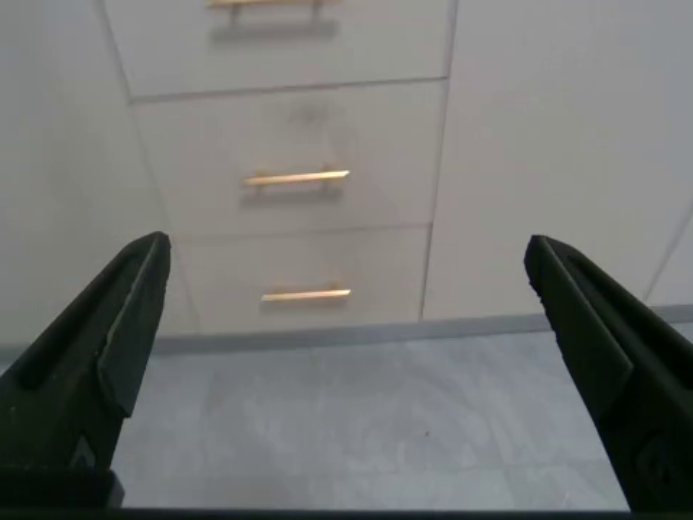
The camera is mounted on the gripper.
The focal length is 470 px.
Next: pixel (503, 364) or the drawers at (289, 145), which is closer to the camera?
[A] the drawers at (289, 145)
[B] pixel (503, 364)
A
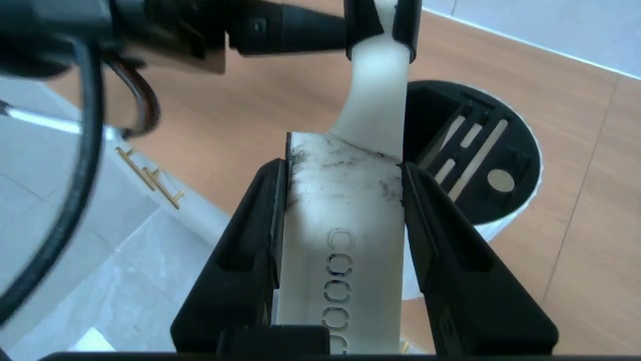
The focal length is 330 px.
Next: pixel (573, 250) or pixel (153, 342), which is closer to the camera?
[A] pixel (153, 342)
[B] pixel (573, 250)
B
